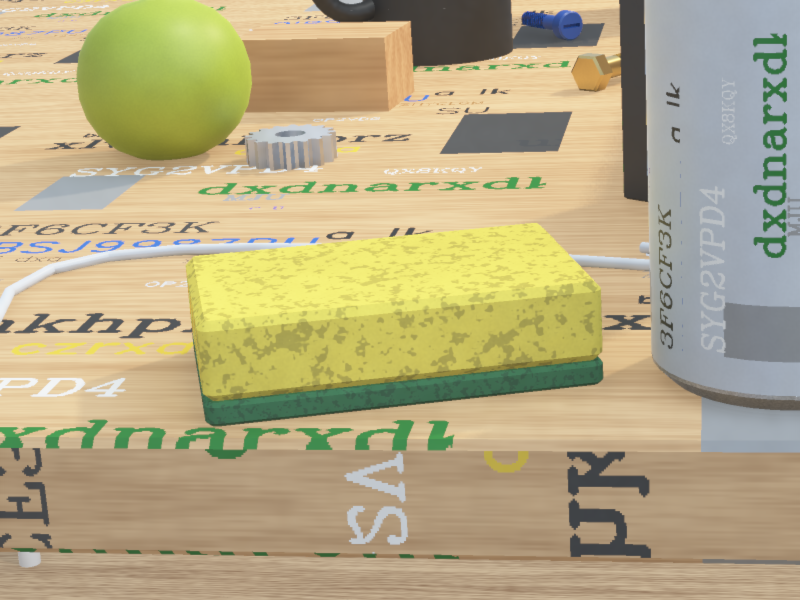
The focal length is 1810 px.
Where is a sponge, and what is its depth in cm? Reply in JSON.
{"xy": [390, 323], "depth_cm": 42.2}
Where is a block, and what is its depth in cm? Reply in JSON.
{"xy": [329, 66], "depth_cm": 78.2}
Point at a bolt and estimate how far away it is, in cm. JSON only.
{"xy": [559, 23], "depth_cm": 92.9}
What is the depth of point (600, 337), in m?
0.43
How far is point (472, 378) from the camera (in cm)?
42.9
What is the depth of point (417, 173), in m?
0.66
